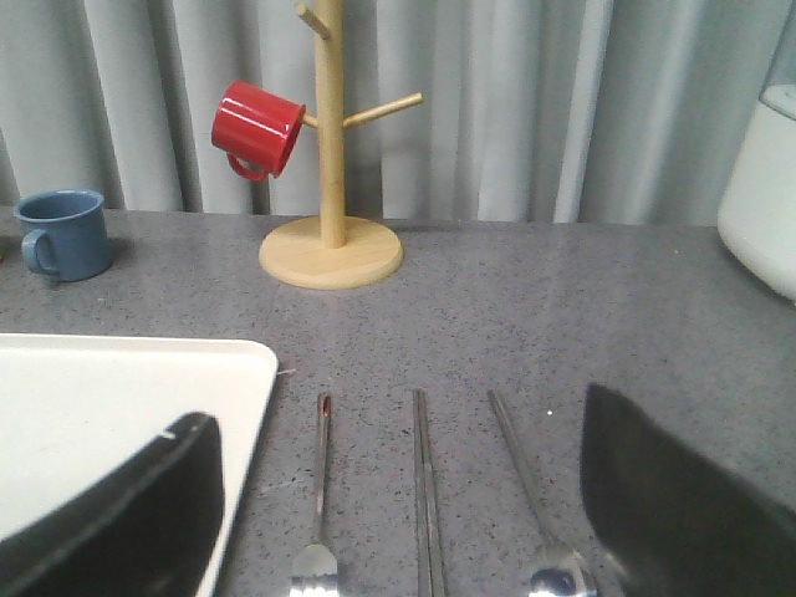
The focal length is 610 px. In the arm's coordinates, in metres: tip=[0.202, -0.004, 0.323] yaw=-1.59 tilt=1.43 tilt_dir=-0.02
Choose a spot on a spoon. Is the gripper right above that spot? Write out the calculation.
Spoon: at (560, 571)
Spot straight below the gripper: below the image
Error right in the image ≈ 0.077 m
Error up in the image ≈ 0.132 m
Image right, in the arm's axes = (cos(yaw), sin(yaw)) = (cos(-1.59), sin(-1.59)) = (-0.019, -1.000)
Image up, in the arm's axes = (-sin(yaw), cos(yaw)) = (1.000, -0.019)
Move = error right × image right + error up × image up = 0.077 × (-0.019, -1.000) + 0.132 × (1.000, -0.019) = (0.131, -0.080) m
Target = tip + move = (0.202, -0.004) + (0.131, -0.080) = (0.333, -0.084) m
Distance to move = √(0.131² + (-0.080)²) = 0.153 m
Lined up (within 0.02 m)? 0.153 ≥ 0.02, so no
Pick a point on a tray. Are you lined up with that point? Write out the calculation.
Tray: at (83, 398)
Spot straight below the gripper: below the image
Error right in the image ≈ -0.233 m
Error up in the image ≈ 0.259 m
Image right, in the arm's axes = (cos(yaw), sin(yaw)) = (cos(-1.59), sin(-1.59)) = (-0.019, -1.000)
Image up, in the arm's axes = (-sin(yaw), cos(yaw)) = (1.000, -0.019)
Move = error right × image right + error up × image up = -0.233 × (-0.019, -1.000) + 0.259 × (1.000, -0.019) = (0.263, 0.228) m
Target = tip + move = (0.202, -0.004) + (0.263, 0.228) = (0.465, 0.224) m
Distance to move = √(0.263² + 0.228²) = 0.348 m
Lined up (within 0.02 m)? 0.348 ≥ 0.02, so no
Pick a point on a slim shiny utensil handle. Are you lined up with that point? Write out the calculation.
Slim shiny utensil handle: at (325, 398)
Spot straight below the gripper: below the image
Error right in the image ≈ -0.062 m
Error up in the image ≈ 0.265 m
Image right, in the arm's axes = (cos(yaw), sin(yaw)) = (cos(-1.59), sin(-1.59)) = (-0.019, -1.000)
Image up, in the arm's axes = (-sin(yaw), cos(yaw)) = (1.000, -0.019)
Move = error right × image right + error up × image up = -0.062 × (-0.019, -1.000) + 0.265 × (1.000, -0.019) = (0.266, 0.057) m
Target = tip + move = (0.202, -0.004) + (0.266, 0.057) = (0.468, 0.053) m
Distance to move = √(0.266² + 0.057²) = 0.272 m
Lined up (within 0.02 m)? 0.272 ≥ 0.02, so no
